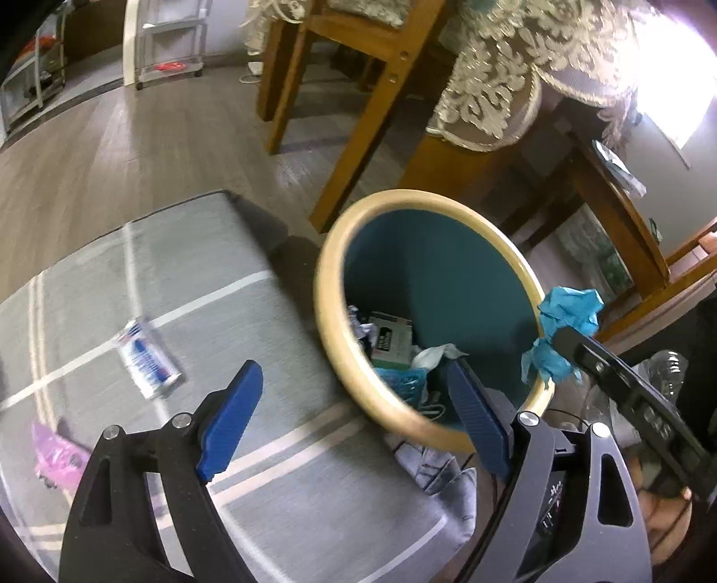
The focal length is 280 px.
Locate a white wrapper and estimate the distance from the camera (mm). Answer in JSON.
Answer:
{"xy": [148, 358], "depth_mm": 144}

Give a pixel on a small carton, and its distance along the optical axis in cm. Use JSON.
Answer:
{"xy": [391, 341], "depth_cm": 39.6}

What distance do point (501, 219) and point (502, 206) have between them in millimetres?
91

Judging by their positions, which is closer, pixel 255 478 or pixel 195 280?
pixel 255 478

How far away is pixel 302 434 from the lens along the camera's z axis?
0.163m

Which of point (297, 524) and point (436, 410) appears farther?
point (436, 410)

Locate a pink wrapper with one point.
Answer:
[56,453]

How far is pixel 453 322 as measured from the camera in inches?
15.39

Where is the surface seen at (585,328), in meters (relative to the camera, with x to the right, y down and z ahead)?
(0.145, 0.022, 0.128)

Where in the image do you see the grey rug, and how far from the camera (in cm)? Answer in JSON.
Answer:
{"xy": [291, 493], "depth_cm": 14.1}

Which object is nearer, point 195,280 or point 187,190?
point 195,280

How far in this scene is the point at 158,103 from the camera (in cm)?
66.1

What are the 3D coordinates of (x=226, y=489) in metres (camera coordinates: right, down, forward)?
(-0.082, 0.125, 0.129)

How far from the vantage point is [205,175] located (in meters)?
0.552

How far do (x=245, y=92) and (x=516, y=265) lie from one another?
1.128 metres

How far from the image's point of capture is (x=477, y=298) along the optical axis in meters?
0.342

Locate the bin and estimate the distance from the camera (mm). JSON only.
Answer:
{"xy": [329, 314], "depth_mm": 178}

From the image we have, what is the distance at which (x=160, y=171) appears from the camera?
1.690 feet

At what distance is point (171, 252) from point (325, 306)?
0.466 feet

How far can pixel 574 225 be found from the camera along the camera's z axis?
2.994 feet

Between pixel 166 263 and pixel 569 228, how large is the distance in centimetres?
136.5

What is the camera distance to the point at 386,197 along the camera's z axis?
0.840 ft
